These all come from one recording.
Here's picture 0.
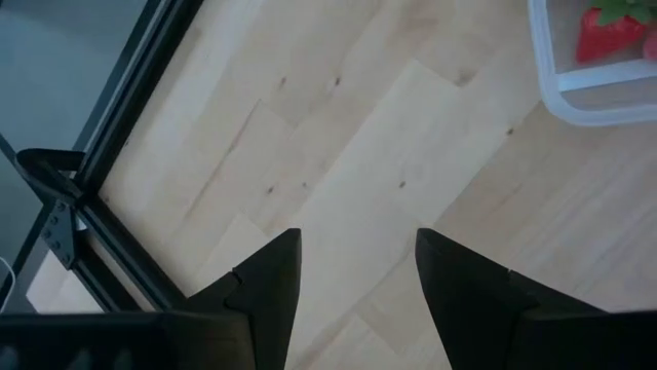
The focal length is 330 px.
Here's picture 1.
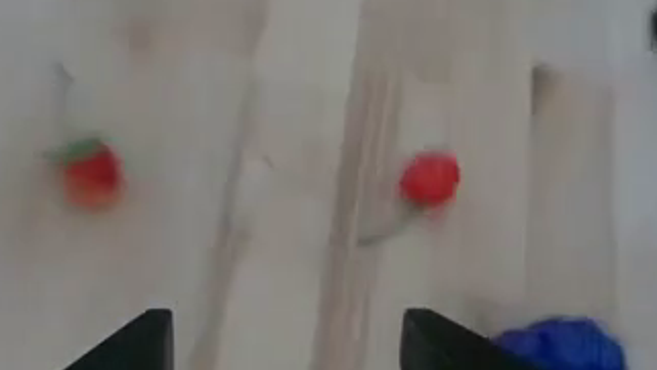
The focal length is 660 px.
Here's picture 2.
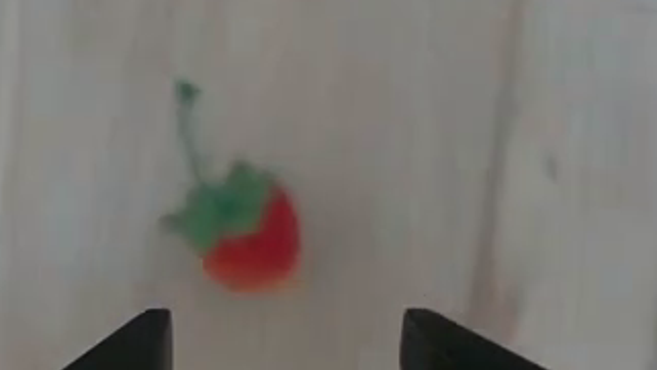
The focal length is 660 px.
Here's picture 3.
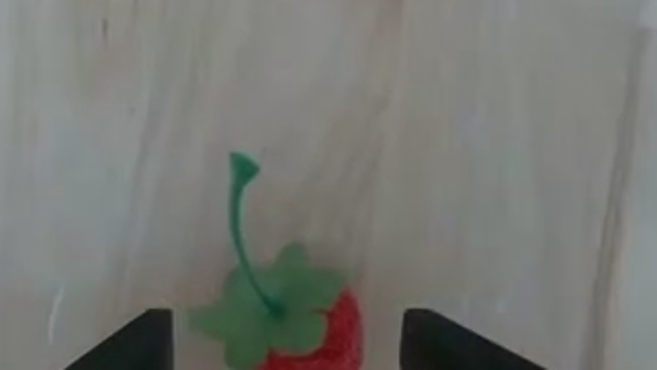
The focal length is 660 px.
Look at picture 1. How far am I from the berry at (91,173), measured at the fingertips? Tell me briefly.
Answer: 173 millimeters from the fingertips.
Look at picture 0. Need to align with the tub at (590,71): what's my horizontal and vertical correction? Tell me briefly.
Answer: Just 160 millimeters right and 54 millimeters up.
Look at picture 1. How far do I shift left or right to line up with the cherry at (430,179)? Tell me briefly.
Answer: About 74 millimeters right, I think.
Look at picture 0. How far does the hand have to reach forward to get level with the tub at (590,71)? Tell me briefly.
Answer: 133 millimeters more.
